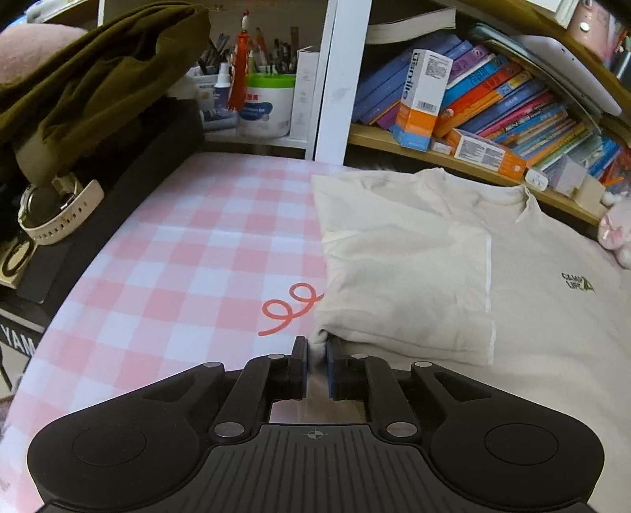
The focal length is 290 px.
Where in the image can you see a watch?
(55, 213)

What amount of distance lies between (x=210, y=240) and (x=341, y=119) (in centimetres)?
22.8

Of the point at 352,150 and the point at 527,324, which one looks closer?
the point at 527,324

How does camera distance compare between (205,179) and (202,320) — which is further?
(205,179)

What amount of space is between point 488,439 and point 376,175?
332mm

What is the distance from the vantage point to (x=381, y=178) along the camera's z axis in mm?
343

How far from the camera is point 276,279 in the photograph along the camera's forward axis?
206mm

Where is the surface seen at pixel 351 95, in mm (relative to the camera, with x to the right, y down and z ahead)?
(43, -215, 311)

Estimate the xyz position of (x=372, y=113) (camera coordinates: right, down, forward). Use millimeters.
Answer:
(87, -242, 400)

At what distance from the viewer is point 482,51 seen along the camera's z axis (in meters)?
0.307

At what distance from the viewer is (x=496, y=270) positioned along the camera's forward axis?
0.815 feet

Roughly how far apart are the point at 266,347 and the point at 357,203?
0.593ft

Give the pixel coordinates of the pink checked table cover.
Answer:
[178,257]

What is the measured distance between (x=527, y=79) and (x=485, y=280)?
404mm

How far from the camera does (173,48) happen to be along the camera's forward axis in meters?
0.178

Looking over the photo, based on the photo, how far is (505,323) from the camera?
199 mm

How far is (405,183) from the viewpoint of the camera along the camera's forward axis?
1.138 ft

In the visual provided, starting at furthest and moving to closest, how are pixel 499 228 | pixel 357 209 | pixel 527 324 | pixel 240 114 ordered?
pixel 240 114, pixel 499 228, pixel 357 209, pixel 527 324

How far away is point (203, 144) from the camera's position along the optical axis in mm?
388
